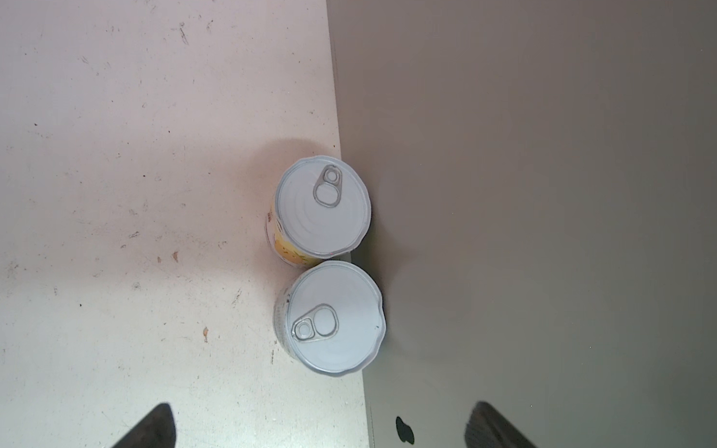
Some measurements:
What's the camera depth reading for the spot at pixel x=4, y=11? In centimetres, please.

24.5

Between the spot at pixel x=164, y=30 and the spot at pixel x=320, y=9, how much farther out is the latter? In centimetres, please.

7.4

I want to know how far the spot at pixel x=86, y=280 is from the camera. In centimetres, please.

22.0

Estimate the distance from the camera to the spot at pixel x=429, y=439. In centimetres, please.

19.7

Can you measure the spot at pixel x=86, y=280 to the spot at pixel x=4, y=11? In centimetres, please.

22.7

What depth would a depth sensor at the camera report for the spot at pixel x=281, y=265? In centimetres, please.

27.9

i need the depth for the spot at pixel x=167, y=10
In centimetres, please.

29.9

